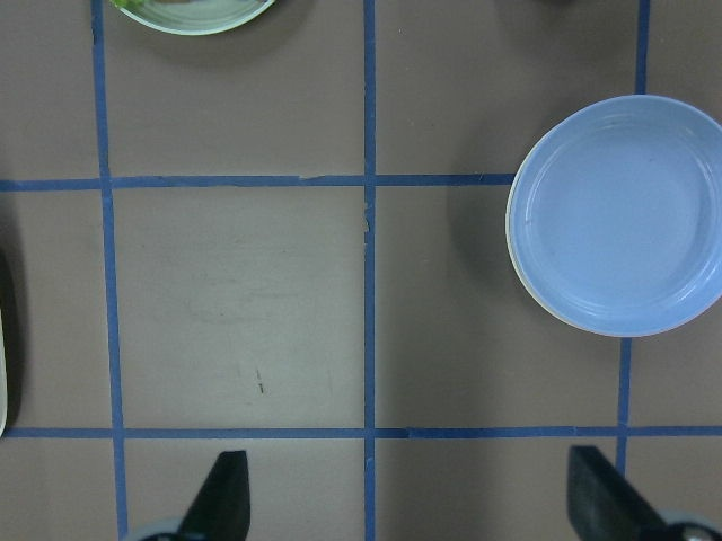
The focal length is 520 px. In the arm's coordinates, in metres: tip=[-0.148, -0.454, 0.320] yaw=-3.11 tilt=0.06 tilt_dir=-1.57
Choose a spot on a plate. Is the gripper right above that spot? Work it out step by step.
Plate: pixel (615, 220)
Where the gripper would land: (379, 313)
Error right in the picture ≈ 0.215 m
Error up in the picture ≈ 0.082 m
Picture right, in the arm's axes = (cos(yaw), sin(yaw)) = (cos(-3.11), sin(-3.11)) = (-1.000, -0.032)
Picture up, in the arm's axes = (-sin(yaw), cos(yaw)) = (0.032, -1.000)
Move = error right · picture right + error up · picture up = 0.215 · (-1.000, -0.032) + 0.082 · (0.032, -1.000) = (-0.212, -0.089) m
New position = tip + move = (-0.148, -0.454) + (-0.212, -0.089) = (-0.360, -0.543) m
Length of the move = √((-0.212)² + (-0.089)²) = 0.230 m
Lined up (within 0.02 m)? 0.230 ≥ 0.02, so no
